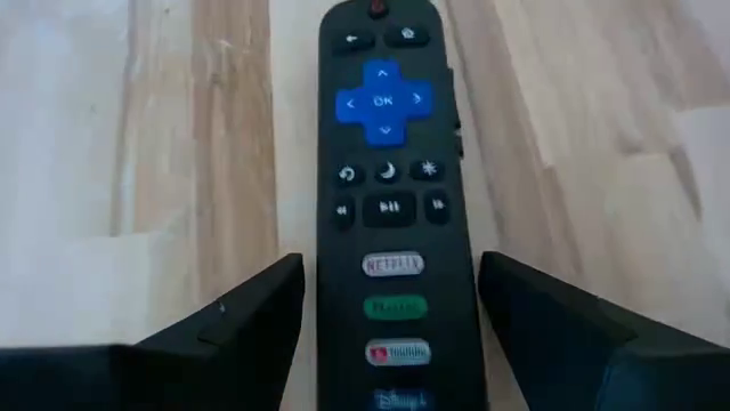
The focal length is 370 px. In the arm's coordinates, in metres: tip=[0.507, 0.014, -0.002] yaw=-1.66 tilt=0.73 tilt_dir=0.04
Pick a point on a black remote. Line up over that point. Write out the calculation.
Black remote: pixel (394, 206)
Going straight down, the gripper lands at: (398, 269)
Offset right in the image ≈ 0.000 m
Offset up in the image ≈ 0.012 m
Image right, in the arm's axes = (cos(yaw), sin(yaw)) = (cos(-1.66), sin(-1.66)) = (-0.089, -0.996)
Image up, in the arm's axes = (-sin(yaw), cos(yaw)) = (0.996, -0.089)
Move = offset right × image right + offset up × image up = 0.000 × (-0.089, -0.996) + 0.012 × (0.996, -0.089) = (0.012, -0.001) m
Target = tip + move = (0.507, 0.014) + (0.012, -0.001) = (0.519, 0.013) m
Distance to move = √(0.012² + (-0.001)²) = 0.012 m
Lined up before moving (within 0.02 m)? 0.012 < 0.02, so yes
